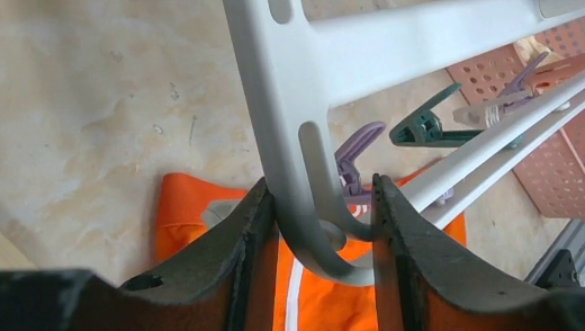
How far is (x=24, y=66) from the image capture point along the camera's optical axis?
0.803 feet

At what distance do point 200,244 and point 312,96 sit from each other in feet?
0.159

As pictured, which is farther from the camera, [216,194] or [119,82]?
[216,194]

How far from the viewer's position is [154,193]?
28.3cm

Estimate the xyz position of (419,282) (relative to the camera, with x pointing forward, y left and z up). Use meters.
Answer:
(0.075, -0.019, -0.018)

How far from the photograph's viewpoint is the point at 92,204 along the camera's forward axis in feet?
0.859

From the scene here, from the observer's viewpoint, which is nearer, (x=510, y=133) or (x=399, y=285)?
(x=399, y=285)

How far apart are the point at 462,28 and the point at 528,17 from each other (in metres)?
0.059

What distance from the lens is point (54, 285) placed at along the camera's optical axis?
3.5cm

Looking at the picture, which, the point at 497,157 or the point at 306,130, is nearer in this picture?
the point at 306,130

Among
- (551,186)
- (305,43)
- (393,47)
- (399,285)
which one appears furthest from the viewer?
(551,186)

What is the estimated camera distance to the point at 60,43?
256 mm

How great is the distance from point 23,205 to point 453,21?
0.212 meters

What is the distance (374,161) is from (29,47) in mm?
260

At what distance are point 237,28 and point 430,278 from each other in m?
0.074

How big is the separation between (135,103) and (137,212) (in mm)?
61

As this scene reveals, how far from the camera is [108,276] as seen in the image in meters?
0.265

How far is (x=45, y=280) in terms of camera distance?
0.035 m

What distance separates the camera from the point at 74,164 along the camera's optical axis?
0.258m

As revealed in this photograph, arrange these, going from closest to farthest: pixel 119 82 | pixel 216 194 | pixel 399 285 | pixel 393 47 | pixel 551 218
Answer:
pixel 399 285 → pixel 393 47 → pixel 119 82 → pixel 216 194 → pixel 551 218

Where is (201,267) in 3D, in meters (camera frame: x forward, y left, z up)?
(0.083, 0.015, -0.017)

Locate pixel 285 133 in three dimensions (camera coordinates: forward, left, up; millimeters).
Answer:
(120, 2, 8)

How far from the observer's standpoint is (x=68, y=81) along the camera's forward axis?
10.14 inches
